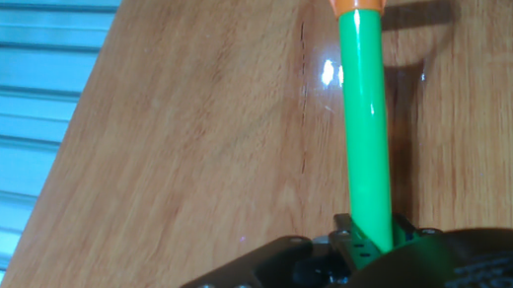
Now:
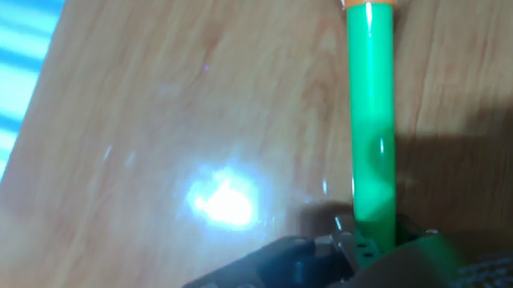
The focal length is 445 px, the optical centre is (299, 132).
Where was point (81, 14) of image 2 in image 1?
[51, 205]
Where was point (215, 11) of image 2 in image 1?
[173, 184]
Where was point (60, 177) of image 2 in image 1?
out of view
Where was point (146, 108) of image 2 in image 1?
out of view
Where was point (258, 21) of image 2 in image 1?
[214, 187]
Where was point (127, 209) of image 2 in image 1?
out of view
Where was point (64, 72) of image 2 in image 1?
[29, 264]
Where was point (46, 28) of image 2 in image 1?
[20, 222]
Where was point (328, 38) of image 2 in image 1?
[284, 195]
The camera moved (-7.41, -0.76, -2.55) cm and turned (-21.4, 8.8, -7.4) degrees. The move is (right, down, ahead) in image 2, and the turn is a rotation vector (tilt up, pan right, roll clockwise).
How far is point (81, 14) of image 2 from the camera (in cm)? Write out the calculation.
Same point in image 1: (51, 205)
Lens distortion: small
With the camera's turn undone = (51, 205) rotated by (21.4, -8.8, 7.4) degrees = (-53, -7)
Parallax in x = -53 - 81 = -134 px
Pixels from centre = -53 - 299 = -352 px
Depth = (focal length * move right - pixels from centre * move ahead) / parallax = (445 * (-7.41) - (-352) * (-2.55)) / (-134) = (-3297.45 - 897.6) / (-134) = -4195.05 / (-134) = 31.3 cm
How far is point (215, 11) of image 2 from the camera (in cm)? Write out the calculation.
Same point in image 1: (173, 184)
Lens distortion: small
With the camera's turn undone = (173, 184) rotated by (21.4, -8.8, 7.4) degrees = (94, -10)
Parallax in x = 94 - 215 = -121 px
Pixels from centre = 94 - 299 = -205 px
Depth = (focal length * move right - pixels from centre * move ahead) / parallax = (445 * (-7.41) - (-205) * (-2.55)) / (-121) = (-3297.45 - 522.75) / (-121) = -3820.2 / (-121) = 31.6 cm
